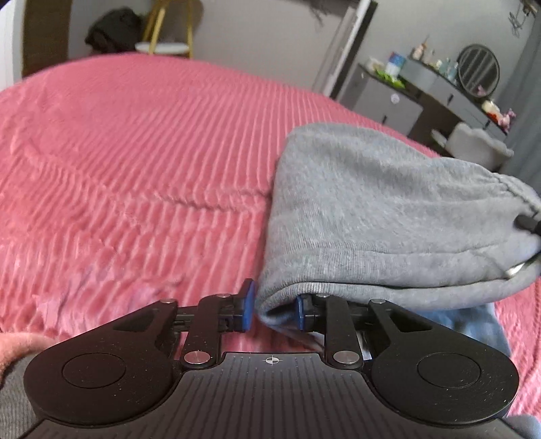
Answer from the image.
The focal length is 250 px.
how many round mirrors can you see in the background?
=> there is one round mirror.
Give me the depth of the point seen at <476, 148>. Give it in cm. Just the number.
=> 105
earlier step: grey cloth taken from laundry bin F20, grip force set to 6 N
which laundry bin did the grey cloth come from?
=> it came from laundry bin F20.
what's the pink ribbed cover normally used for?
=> it's normally used to cover a bed.
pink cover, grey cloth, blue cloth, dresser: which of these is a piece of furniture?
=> dresser
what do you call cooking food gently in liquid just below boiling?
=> simmering
